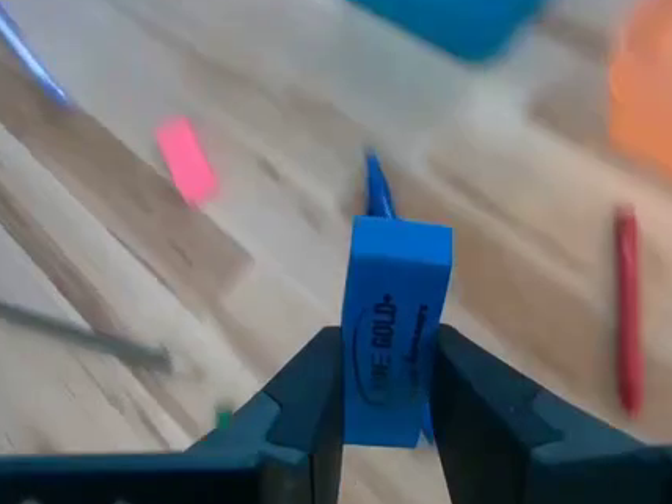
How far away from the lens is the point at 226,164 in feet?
0.920

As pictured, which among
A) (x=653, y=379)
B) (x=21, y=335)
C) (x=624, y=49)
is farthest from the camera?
(x=21, y=335)

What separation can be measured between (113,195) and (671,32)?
30.0cm

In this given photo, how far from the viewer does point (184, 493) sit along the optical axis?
3.5 centimetres

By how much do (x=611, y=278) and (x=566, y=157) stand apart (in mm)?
59

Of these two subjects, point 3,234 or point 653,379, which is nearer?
point 653,379

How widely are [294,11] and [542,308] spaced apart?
21.2cm

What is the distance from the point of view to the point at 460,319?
0.229 metres

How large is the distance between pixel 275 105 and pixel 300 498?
25.5 cm

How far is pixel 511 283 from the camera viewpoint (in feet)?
0.746

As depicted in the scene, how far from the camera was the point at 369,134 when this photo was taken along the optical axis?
0.863 feet

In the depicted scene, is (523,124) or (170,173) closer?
(523,124)

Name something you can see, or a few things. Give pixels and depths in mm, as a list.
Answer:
- red crayon (627,305): 212 mm
- blue eraser (398,291): 91 mm

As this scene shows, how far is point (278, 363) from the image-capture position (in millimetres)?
245

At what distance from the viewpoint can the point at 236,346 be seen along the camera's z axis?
0.252 meters

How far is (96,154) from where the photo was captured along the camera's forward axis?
0.306 metres

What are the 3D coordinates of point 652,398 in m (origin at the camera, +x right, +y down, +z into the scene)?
(0.128, 0.059, 0.202)

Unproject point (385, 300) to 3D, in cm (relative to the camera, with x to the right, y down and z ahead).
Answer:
(0.9, 0.9, 9.2)
